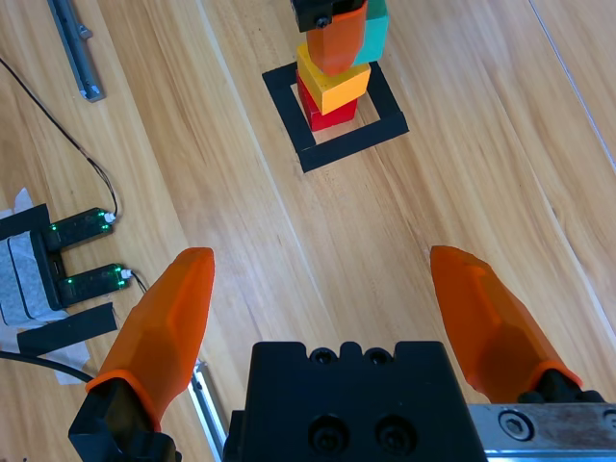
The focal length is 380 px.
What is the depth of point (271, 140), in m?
0.341
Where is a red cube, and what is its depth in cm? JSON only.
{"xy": [343, 115], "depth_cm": 32.5}
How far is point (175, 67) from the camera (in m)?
0.349
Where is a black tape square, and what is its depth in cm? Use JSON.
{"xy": [313, 154], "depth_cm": 33.9}
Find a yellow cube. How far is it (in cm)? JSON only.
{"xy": [330, 91], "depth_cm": 26.6}
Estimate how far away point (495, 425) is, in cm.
7.3
